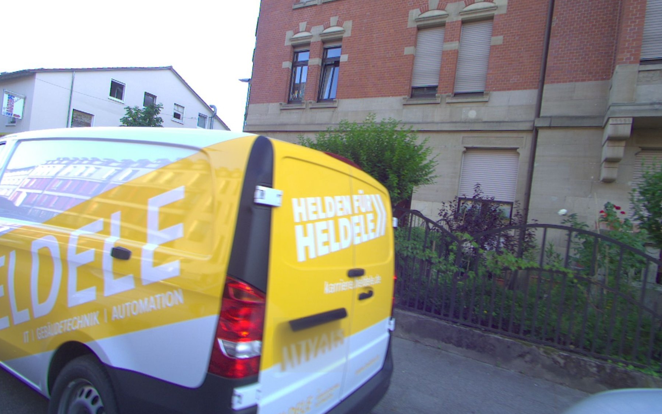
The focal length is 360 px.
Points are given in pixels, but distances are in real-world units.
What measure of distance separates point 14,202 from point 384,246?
2507 millimetres

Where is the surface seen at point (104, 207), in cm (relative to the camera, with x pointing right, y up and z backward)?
(-120, 0, -195)

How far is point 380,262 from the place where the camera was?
2.44 metres

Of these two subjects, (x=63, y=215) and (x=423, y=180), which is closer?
(x=63, y=215)

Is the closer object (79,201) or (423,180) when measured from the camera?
(79,201)

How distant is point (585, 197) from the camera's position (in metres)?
8.56

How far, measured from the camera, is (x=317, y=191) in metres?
1.83

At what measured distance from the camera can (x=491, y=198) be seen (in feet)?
33.0

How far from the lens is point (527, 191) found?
9.35 metres

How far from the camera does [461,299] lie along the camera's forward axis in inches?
184

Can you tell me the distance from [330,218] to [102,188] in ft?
4.14

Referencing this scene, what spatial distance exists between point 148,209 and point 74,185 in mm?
843

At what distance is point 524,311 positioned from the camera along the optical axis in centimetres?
413

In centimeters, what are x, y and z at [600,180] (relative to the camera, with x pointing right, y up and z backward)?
(636, 60, -846)

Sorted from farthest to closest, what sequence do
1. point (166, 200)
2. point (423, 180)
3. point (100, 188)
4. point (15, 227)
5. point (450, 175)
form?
point (450, 175) > point (423, 180) > point (15, 227) > point (100, 188) > point (166, 200)

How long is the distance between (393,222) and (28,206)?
96.0 inches

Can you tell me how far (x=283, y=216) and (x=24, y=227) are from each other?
186cm

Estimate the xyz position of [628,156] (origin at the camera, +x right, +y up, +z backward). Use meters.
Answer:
(6.81, 1.11, -8.22)

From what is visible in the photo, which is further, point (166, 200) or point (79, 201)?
point (79, 201)

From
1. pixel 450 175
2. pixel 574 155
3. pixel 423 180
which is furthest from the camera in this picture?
pixel 450 175

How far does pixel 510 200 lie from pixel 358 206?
8973 millimetres

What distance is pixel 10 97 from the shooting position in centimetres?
2340

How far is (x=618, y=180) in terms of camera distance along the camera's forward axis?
8254 mm
